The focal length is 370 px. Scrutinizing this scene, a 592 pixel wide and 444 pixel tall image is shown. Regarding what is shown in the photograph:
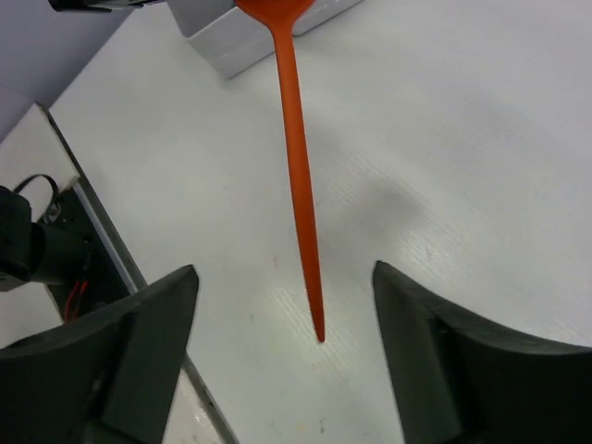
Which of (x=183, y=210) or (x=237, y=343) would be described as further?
(x=183, y=210)

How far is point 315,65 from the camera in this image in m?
0.370

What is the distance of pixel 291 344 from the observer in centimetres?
31.1

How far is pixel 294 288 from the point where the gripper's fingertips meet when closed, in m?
0.177

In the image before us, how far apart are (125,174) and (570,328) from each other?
450 millimetres

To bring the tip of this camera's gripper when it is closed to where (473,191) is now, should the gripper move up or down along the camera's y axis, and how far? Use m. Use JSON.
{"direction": "up", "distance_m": 0.045}

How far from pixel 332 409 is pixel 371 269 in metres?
0.115

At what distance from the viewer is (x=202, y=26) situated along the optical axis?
14.78 inches

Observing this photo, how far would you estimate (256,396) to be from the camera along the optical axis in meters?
0.312

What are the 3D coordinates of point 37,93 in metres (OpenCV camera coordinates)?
(-0.394, -0.198, 0.546)

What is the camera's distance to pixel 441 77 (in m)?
0.319

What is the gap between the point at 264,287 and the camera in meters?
0.333

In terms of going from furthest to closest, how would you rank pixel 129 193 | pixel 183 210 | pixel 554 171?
1. pixel 129 193
2. pixel 183 210
3. pixel 554 171

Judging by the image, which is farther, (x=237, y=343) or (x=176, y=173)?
(x=176, y=173)

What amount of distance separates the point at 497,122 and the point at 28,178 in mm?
560

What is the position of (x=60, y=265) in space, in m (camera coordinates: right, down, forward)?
(-0.249, 0.042, 0.380)

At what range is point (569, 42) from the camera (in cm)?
28.8

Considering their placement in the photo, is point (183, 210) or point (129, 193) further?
point (129, 193)

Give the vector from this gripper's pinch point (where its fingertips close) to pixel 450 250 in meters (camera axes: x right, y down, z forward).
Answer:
(0.124, 0.001, 0.133)

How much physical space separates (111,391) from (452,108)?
1.040ft

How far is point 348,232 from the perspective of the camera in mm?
316

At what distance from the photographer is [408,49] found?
33.7cm

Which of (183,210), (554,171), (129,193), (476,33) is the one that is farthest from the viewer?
(129,193)

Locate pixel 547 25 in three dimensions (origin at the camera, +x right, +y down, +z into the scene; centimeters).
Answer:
(20.5, -16.4, 29.7)

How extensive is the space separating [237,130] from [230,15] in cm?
10.7

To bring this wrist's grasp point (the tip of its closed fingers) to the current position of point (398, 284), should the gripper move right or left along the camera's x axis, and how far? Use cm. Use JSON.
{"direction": "right", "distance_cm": 3.7}

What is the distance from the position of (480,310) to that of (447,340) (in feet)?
0.710
